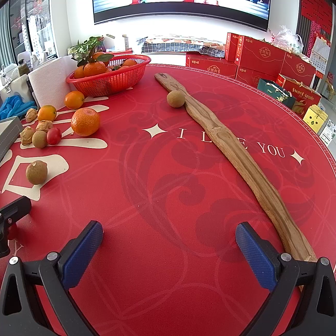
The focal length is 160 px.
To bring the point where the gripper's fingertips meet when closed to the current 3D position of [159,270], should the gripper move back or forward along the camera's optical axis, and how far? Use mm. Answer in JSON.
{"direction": "back", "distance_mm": 36}

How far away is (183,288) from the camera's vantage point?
8.3 cm

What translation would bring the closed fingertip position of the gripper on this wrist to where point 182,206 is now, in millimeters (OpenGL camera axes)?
(10, 13, 5)

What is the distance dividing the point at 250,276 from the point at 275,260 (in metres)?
0.040

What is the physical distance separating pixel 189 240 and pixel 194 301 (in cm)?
4.6

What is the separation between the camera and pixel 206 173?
143 millimetres

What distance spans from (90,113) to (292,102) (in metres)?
1.244

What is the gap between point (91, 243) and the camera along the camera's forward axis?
86 millimetres

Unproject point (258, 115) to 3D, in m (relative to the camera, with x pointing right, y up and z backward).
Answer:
(0.144, 0.085, -0.217)

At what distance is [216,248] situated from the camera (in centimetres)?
10.0

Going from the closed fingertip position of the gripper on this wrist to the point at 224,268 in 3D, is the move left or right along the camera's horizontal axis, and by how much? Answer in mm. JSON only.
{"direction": "right", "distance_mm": 38}

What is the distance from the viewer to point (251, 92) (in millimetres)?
279

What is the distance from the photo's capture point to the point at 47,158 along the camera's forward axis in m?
0.158

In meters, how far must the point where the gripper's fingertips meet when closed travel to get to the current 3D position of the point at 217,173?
0.061

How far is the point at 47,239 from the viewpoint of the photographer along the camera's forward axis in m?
0.098

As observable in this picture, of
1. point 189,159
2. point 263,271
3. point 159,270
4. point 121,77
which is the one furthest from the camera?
point 121,77

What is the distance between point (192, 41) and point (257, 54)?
1.924 ft

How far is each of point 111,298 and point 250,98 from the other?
35.3 centimetres

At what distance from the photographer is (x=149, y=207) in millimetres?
121

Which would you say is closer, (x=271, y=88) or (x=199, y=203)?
(x=199, y=203)

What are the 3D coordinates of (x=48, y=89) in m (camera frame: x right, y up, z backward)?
(-0.215, 0.146, -0.201)

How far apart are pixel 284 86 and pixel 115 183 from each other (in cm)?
138.7

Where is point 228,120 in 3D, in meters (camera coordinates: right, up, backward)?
(0.083, 0.066, -0.201)

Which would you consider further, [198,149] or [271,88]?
[271,88]

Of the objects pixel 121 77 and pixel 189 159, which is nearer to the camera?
pixel 189 159

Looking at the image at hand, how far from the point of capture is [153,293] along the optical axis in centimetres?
8.1

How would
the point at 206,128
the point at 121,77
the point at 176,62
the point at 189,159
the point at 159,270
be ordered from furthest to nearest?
1. the point at 176,62
2. the point at 121,77
3. the point at 206,128
4. the point at 189,159
5. the point at 159,270
